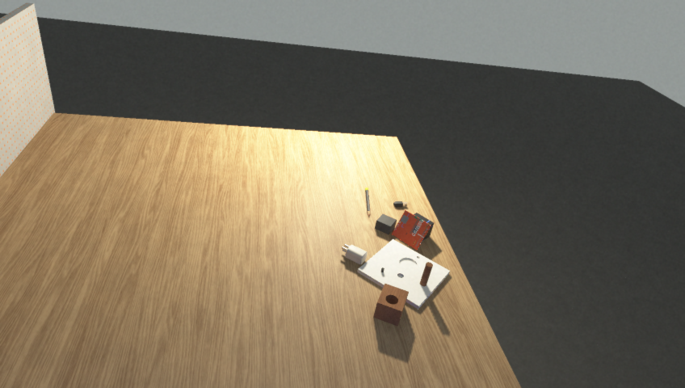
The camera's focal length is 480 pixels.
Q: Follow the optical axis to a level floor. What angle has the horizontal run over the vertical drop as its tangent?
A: Roughly 57°
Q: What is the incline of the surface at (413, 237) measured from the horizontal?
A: Roughly 57°
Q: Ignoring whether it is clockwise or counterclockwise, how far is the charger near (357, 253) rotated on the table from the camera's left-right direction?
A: Roughly 30°
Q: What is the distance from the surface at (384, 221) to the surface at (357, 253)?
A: Roughly 16.3 cm
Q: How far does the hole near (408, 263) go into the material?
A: Roughly 0.4 cm
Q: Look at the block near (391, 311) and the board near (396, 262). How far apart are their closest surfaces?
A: Roughly 1.3 cm
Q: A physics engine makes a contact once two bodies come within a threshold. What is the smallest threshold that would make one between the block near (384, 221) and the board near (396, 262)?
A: Roughly 2.8 cm
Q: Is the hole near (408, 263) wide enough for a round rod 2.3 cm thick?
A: Yes
